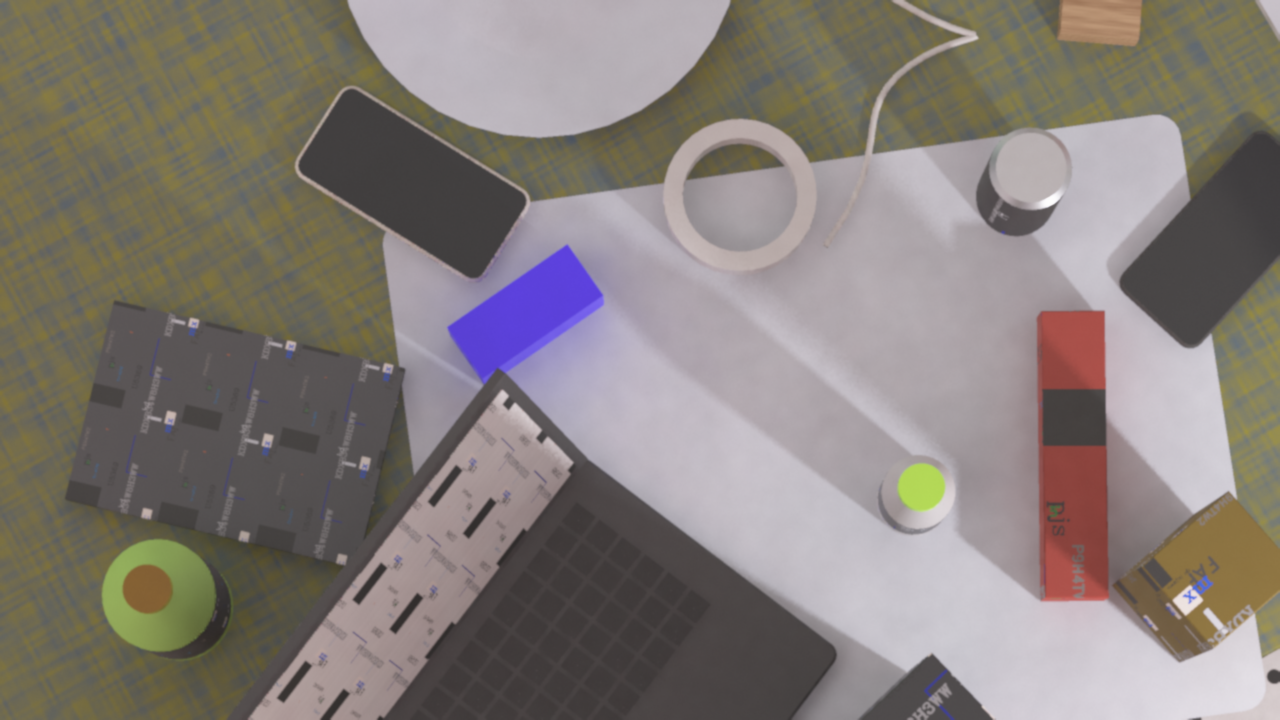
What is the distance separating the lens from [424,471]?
2.92m

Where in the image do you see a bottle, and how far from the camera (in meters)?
[915, 495], 2.999 meters

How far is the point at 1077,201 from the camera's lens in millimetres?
3133

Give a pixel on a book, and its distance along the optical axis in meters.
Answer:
(235, 433), 3.107 meters

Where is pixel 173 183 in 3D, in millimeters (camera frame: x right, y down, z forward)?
(-311, -118, 3136)

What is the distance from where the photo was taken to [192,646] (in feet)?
9.87

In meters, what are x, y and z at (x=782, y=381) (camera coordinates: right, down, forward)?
(0.094, 0.014, 3.120)

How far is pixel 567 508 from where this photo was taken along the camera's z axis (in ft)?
10.17

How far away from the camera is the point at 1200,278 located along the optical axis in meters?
3.12

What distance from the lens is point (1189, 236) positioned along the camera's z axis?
3122 mm

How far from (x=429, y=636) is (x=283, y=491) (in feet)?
0.47

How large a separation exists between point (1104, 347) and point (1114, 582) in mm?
157

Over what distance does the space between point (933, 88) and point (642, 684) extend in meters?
0.44

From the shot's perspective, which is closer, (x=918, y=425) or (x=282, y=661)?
(x=282, y=661)

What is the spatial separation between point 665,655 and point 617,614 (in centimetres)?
4.1

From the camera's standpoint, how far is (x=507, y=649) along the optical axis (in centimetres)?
308.9

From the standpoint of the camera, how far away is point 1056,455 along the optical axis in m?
3.08
